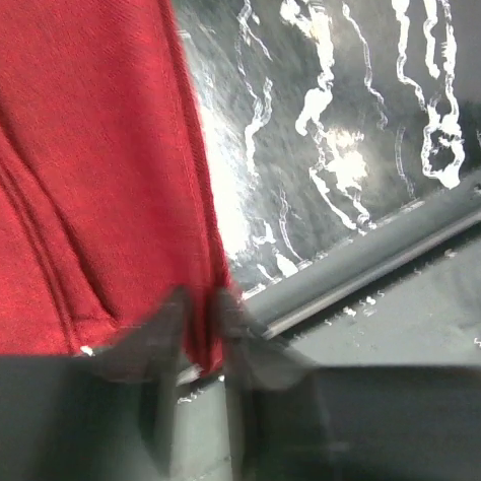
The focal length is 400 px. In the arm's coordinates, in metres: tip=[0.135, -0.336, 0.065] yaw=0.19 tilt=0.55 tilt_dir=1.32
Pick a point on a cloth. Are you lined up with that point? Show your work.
Cloth: at (47, 200)
Spot straight below the gripper: (186, 264)
Gap right in the picture ≈ -0.057 m
Gap up in the picture ≈ 0.028 m
Picture right, in the arm's axes = (cos(yaw), sin(yaw)) = (cos(0.19), sin(0.19)) = (0.982, 0.189)
Picture up, in the arm's axes = (-sin(yaw), cos(yaw)) = (-0.189, 0.982)
Move = gap right · picture right + gap up · picture up = -0.057 · (0.982, 0.189) + 0.028 · (-0.189, 0.982) = (-0.061, 0.017) m
New position = tip + move = (0.135, -0.336) + (-0.061, 0.017) = (0.074, -0.319) m
Distance to move = √((-0.061)² + 0.017²) = 0.063 m
Lined up (within 0.02 m)? 0.063 ≥ 0.02, so no
